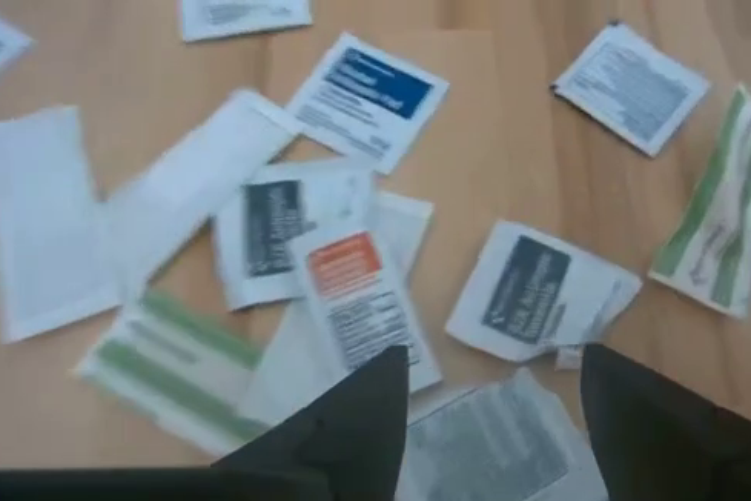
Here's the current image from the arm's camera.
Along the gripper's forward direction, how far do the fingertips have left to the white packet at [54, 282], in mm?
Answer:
57 millimetres
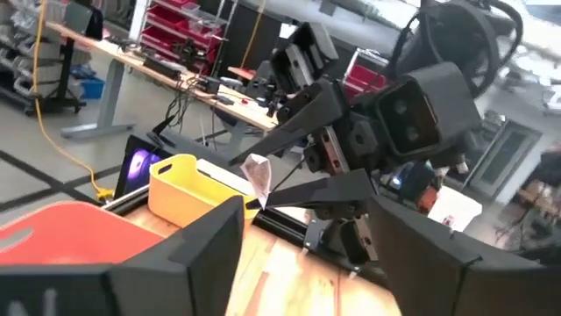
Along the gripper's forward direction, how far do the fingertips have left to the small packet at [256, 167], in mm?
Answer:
44 millimetres
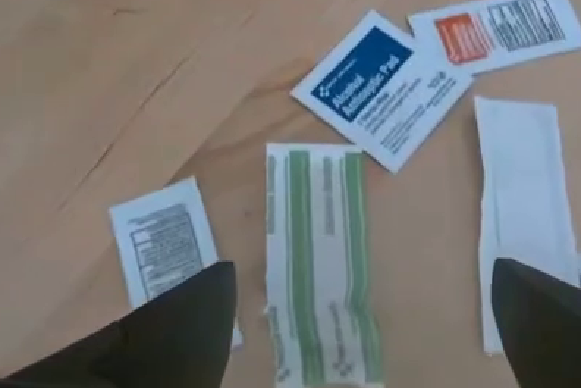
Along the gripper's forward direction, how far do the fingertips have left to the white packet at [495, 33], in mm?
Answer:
102 millimetres
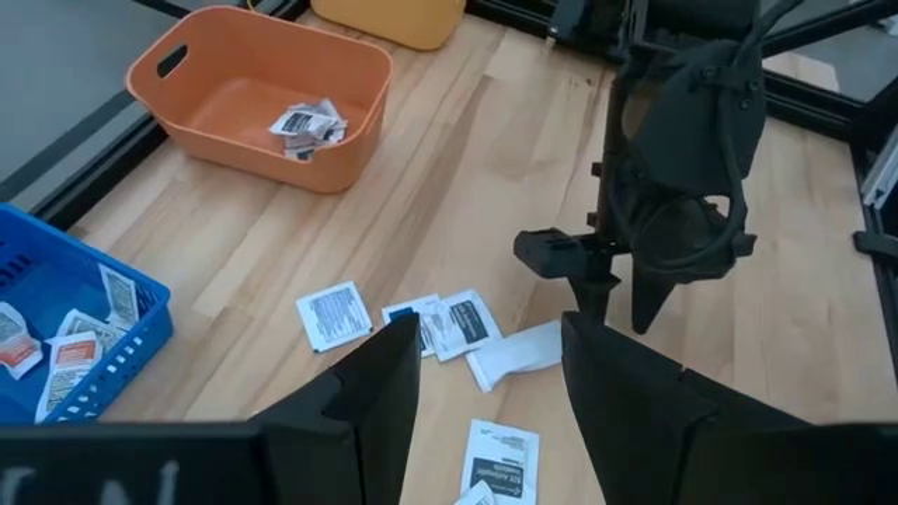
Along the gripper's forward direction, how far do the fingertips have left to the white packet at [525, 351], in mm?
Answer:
226 millimetres
